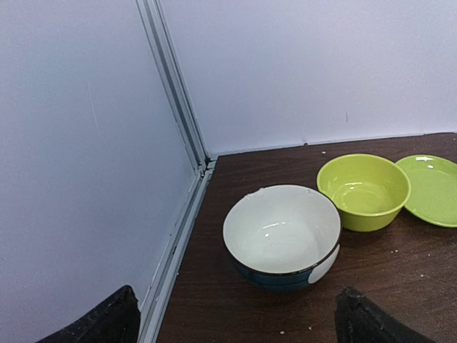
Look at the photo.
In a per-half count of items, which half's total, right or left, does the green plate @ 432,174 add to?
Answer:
Right
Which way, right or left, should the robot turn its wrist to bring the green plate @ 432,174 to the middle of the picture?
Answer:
Right
